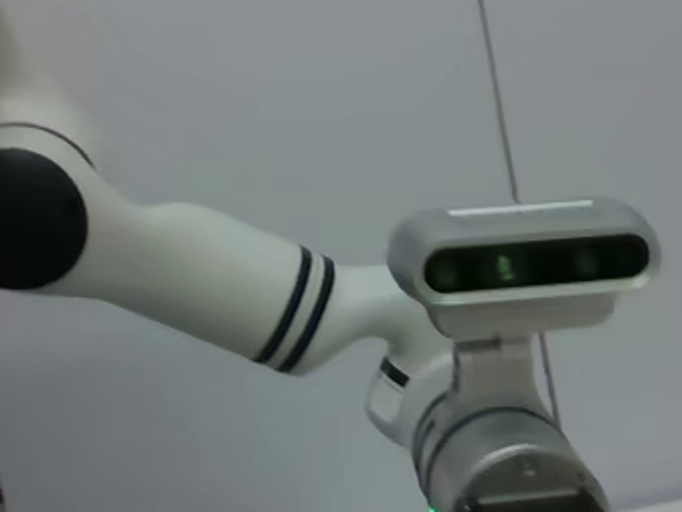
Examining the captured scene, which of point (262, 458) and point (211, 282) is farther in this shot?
point (262, 458)

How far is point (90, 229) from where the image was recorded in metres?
0.543

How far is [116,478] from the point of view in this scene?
2.959ft

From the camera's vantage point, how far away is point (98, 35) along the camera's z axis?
0.871 meters

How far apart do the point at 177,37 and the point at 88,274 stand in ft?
1.177

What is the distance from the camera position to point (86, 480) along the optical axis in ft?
2.960

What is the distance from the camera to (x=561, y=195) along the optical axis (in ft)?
2.905

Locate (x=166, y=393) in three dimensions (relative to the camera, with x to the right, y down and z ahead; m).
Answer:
(-0.126, 0.100, 0.896)

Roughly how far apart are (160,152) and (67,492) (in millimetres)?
257

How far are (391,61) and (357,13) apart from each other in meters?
0.041

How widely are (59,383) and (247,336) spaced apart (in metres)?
0.350

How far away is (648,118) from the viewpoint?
87.8cm

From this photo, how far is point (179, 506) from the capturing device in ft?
2.967

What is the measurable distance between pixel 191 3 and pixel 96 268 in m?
0.368

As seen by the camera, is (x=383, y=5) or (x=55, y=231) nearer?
(x=55, y=231)

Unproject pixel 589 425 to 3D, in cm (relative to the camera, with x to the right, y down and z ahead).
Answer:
(18.6, 12.7, 90.6)

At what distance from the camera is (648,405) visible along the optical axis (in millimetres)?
904

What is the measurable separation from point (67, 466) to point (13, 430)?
0.153 feet

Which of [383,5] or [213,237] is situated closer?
[213,237]

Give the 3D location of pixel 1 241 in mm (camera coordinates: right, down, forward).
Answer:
(-143, -6, 530)

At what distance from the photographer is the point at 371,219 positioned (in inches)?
34.86
